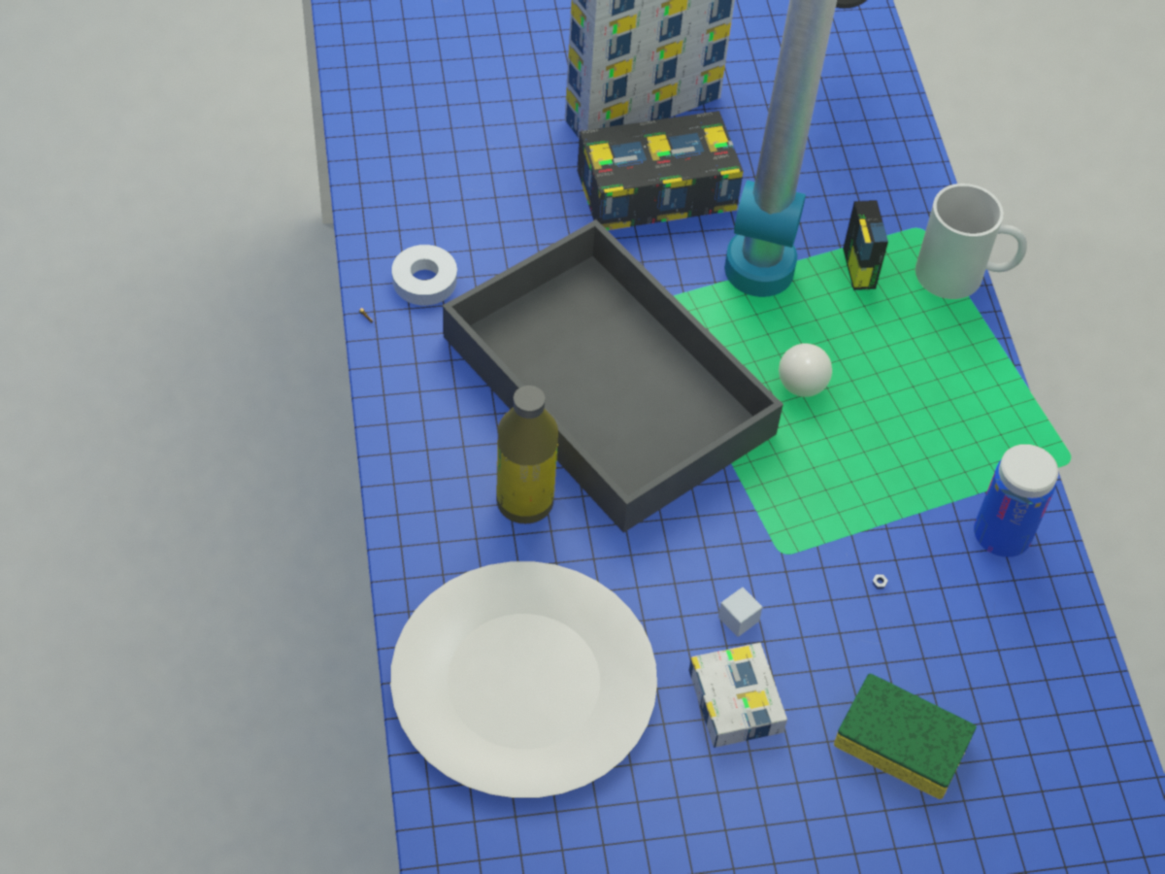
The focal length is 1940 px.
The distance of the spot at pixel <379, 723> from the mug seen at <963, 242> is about 1.10 meters.
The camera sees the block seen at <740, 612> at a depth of 1.90 meters.
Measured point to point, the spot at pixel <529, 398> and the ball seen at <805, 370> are 0.35 meters apart.
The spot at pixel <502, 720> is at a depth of 1.85 meters.
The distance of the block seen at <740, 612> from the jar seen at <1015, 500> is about 0.29 meters.
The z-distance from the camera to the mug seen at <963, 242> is 2.11 meters.
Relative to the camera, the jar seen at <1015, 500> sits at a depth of 1.90 meters.
